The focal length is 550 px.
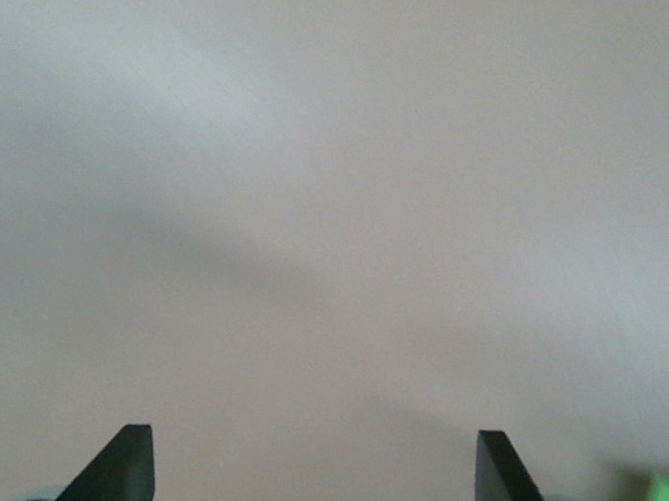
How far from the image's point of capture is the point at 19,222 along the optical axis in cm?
36.8

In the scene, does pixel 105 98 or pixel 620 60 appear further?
pixel 105 98

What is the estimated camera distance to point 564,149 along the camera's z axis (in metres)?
0.327

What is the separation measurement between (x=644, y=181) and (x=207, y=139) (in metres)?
0.270

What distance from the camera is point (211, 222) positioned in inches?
13.93

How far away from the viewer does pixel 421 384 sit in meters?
0.344

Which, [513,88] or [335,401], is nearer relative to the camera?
[513,88]

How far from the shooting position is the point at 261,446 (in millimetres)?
358

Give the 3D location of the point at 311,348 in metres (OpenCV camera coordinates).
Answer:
(-0.015, 0.063, 0.351)

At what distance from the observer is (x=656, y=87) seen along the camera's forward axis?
319mm

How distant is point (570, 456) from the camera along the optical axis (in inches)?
13.24

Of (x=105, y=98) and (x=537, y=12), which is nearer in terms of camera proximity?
(x=537, y=12)

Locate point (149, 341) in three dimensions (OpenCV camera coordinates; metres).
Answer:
(-0.121, 0.060, 0.363)

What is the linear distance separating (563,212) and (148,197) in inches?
10.28

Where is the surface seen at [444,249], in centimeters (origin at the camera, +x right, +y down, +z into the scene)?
(6.8, 0.0, 33.9)

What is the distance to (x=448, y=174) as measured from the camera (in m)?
0.336

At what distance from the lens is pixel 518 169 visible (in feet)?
1.086

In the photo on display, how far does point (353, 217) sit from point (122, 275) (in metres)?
0.156

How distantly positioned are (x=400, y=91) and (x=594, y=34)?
12.0cm

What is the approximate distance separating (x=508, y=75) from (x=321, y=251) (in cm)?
15.7

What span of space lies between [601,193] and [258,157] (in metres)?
0.212
